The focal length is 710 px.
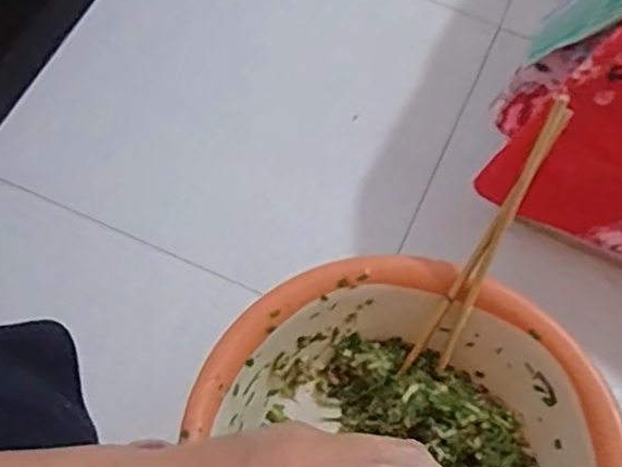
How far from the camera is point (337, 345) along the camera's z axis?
553 mm

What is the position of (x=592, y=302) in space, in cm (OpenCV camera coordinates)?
(38.2, 9.8, 97.5)

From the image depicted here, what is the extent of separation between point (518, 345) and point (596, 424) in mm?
76

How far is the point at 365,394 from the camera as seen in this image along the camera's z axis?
0.55 meters

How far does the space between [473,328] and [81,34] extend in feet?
2.65

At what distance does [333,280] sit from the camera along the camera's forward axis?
0.50 meters

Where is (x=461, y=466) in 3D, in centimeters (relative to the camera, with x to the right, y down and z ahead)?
(11.6, 18.0, 52.9)

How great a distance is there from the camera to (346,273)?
0.50 metres

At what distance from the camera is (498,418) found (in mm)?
525

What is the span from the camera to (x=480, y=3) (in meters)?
1.22

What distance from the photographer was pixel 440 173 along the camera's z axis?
105.3 centimetres

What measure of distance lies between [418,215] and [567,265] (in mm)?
215

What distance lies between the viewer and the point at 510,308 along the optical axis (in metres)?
0.50

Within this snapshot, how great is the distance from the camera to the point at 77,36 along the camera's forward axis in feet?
3.55

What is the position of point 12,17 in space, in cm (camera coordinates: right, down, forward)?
(-49.0, -34.5, 118.8)

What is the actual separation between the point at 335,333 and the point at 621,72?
405 millimetres
